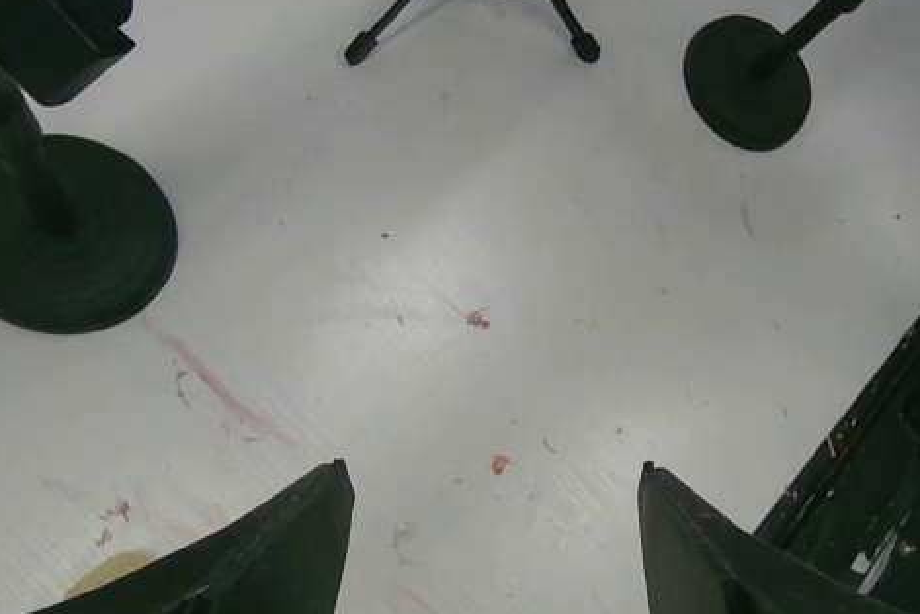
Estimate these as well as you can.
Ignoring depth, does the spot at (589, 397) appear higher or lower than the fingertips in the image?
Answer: Higher.
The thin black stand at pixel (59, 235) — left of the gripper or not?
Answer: Yep.
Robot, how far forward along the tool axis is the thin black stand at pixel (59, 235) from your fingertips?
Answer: 9.3 in.
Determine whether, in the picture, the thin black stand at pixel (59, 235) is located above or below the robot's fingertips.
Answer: Above.
